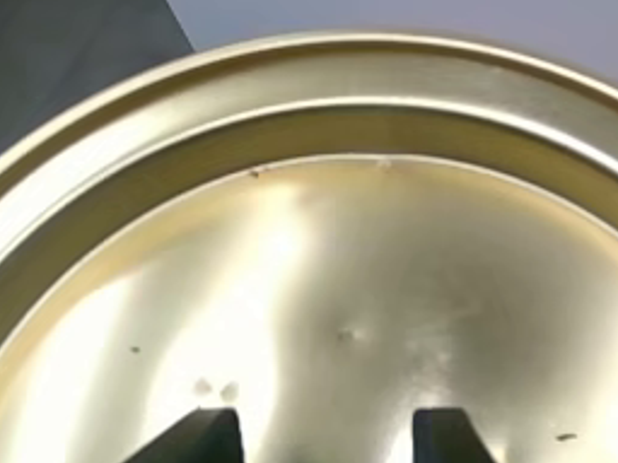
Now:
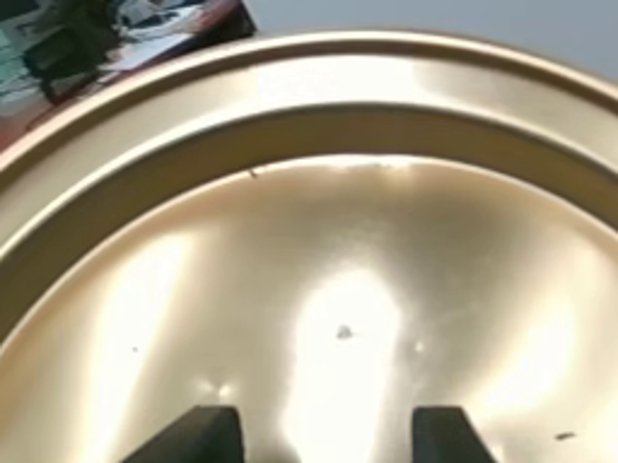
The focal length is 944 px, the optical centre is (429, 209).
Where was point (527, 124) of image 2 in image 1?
moved
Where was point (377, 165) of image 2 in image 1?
moved
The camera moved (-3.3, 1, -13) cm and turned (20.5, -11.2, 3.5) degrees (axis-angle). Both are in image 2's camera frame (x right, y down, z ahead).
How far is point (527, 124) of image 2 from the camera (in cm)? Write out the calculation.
Same point in image 1: it moved, so can't triangulate
Depth ≈ 14.7 cm
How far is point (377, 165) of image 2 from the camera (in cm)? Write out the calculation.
Same point in image 1: it moved, so can't triangulate
Depth ≈ 15.5 cm
